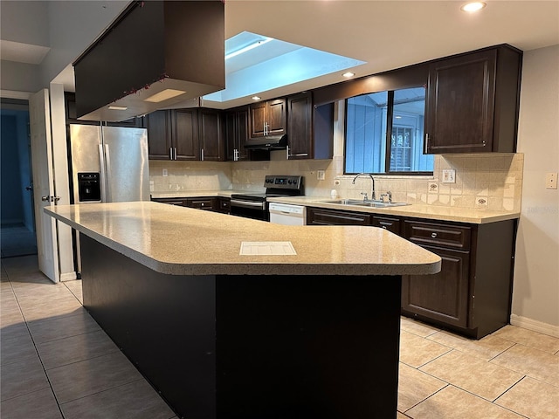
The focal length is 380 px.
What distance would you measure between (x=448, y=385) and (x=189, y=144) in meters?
4.47

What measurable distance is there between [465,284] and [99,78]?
289 centimetres

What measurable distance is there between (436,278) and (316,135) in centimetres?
213

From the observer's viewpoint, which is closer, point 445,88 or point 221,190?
point 445,88

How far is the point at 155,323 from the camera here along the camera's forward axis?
211cm

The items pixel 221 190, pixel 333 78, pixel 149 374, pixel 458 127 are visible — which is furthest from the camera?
pixel 221 190

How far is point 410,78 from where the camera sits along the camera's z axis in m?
3.37

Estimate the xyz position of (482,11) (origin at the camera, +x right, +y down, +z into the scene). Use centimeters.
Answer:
(117, -114, 221)

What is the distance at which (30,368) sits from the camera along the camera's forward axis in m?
2.39

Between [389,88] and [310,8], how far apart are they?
5.25 feet

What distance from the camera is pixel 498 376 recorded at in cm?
232

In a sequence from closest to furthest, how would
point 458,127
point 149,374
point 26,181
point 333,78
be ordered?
point 149,374 < point 458,127 < point 333,78 < point 26,181

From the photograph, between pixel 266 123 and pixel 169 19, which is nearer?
pixel 169 19

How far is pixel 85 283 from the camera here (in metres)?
3.44

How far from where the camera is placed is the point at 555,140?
281 centimetres

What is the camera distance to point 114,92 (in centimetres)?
225

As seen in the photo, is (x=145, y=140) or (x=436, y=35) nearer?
(x=436, y=35)

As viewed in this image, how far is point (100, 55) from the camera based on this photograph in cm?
247

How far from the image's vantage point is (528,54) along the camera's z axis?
2920 mm

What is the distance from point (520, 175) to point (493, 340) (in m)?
1.28

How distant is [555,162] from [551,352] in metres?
1.34

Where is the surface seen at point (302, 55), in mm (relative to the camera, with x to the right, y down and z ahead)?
(240, -1597, 3979)

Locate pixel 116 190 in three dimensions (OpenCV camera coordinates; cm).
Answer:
(-189, -22, 445)
